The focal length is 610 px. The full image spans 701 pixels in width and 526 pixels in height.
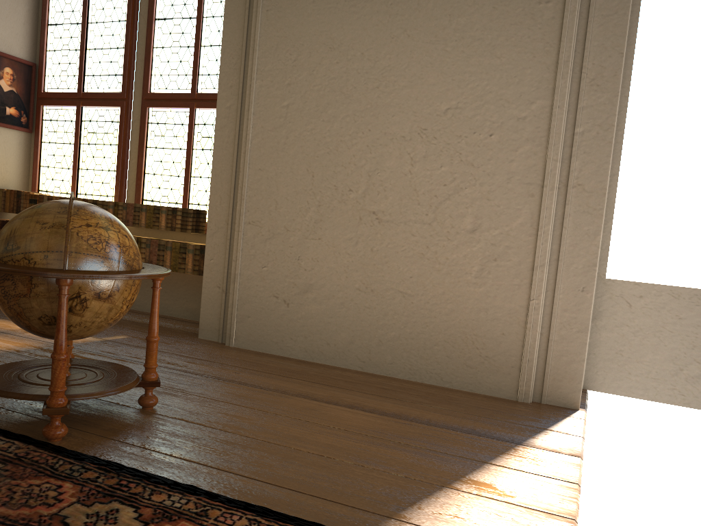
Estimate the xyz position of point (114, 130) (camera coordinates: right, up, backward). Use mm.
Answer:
(-3229, 1980, -8311)

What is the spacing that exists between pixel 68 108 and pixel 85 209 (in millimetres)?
5733

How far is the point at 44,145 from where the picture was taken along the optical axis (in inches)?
347

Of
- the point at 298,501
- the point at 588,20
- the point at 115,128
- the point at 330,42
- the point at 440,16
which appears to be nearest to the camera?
the point at 298,501

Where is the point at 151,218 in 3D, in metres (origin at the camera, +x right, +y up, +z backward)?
(-2.40, 0.68, -7.34)

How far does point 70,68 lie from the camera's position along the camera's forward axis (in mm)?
8581

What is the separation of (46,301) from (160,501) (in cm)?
144

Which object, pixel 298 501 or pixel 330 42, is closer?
pixel 298 501

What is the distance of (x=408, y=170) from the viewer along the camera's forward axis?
18.8ft

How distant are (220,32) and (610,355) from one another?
592 centimetres

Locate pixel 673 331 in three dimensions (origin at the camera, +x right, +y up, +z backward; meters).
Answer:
(3.09, -0.54, -5.82)

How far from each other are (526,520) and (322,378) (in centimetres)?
275

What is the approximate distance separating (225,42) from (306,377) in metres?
3.73

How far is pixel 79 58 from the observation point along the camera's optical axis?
331 inches

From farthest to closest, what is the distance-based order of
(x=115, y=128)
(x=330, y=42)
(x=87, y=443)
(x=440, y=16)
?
(x=115, y=128), (x=330, y=42), (x=440, y=16), (x=87, y=443)

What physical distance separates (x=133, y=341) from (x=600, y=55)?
5207 millimetres

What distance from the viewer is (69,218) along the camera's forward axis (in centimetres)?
360

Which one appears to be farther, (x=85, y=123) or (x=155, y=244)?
(x=85, y=123)

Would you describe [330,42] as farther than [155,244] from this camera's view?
No

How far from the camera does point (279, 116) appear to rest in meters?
6.23

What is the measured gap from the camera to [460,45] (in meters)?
5.51

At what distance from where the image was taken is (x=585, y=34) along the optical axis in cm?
519

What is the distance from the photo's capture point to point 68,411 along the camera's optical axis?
136 inches
